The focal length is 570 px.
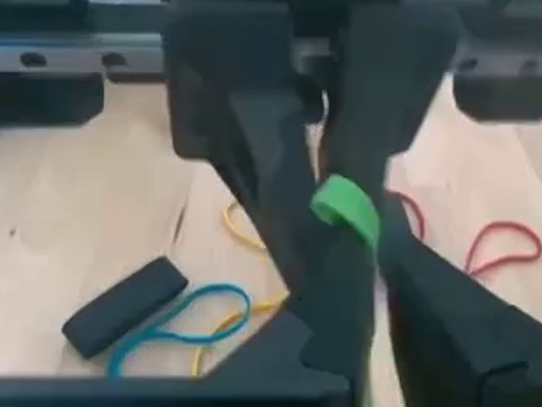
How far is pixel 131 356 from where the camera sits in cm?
27.3

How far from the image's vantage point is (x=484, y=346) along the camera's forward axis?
0.064 m

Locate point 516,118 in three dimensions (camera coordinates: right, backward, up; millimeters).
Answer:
(85, -189, 29)

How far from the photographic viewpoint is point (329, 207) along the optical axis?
4.83 inches

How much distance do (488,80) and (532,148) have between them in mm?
263

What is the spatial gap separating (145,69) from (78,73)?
0.025m

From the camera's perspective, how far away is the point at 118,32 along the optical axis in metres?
0.155

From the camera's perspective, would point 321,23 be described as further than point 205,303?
No

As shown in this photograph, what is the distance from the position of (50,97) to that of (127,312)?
129 mm

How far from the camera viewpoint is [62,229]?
1.075 feet

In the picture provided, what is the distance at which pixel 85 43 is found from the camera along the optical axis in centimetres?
15.4

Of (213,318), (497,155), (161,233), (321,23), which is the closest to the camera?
(321,23)

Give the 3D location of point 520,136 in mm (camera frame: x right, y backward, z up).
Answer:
(190, -416, 51)

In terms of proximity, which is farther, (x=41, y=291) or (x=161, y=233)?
(x=161, y=233)

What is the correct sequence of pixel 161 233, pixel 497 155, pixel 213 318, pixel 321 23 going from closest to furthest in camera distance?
pixel 321 23 → pixel 213 318 → pixel 161 233 → pixel 497 155

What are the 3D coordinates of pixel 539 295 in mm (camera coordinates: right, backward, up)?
(150, -309, -51)

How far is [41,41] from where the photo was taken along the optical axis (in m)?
0.152

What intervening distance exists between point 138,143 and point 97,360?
0.158 metres

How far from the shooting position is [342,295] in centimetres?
7.7

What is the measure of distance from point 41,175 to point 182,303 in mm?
133

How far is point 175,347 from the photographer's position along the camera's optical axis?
27.8cm

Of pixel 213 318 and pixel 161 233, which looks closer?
pixel 213 318

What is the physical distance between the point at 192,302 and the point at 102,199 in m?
0.093
